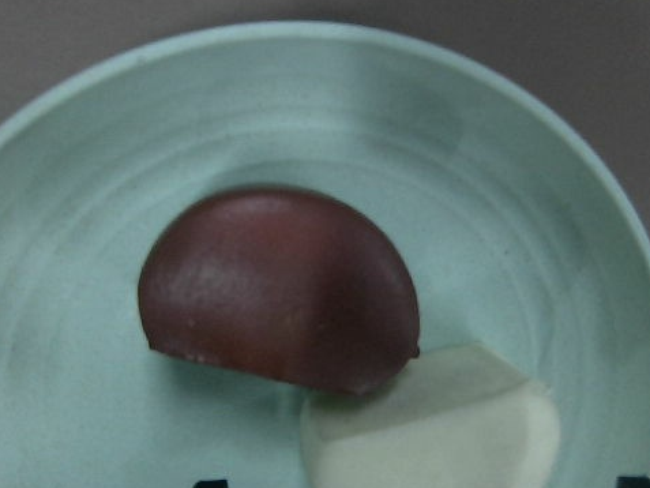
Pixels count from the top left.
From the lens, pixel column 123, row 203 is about 16 cm away.
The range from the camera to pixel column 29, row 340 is 16 cm.
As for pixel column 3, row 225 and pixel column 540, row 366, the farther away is pixel column 540, row 366.
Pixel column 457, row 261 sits 18 cm from the camera.
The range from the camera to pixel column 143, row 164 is 16 cm.
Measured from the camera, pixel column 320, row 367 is 15 cm away.
